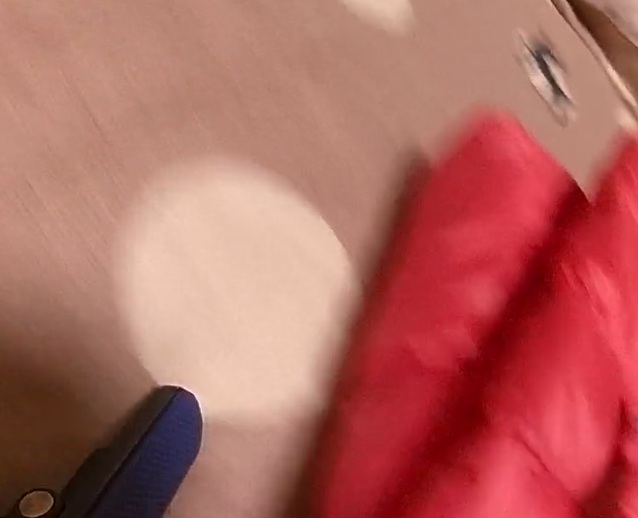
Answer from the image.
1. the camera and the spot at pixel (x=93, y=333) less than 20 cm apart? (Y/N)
Y.
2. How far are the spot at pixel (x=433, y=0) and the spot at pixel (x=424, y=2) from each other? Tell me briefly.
approx 1.2 cm
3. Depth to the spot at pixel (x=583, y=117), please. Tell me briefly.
About 35.3 cm from the camera.
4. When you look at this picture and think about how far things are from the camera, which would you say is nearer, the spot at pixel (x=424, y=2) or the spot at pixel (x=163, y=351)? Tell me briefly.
The spot at pixel (x=163, y=351) is in front.
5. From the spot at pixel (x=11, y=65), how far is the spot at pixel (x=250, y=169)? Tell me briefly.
My estimate is 7.3 cm.
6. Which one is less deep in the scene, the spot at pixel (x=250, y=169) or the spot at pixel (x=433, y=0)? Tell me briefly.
That would be the spot at pixel (x=250, y=169).
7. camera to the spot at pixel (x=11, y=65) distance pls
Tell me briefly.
About 10.9 cm from the camera.
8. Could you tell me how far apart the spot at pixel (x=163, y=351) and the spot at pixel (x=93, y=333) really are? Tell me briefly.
I'd say 1.6 cm.
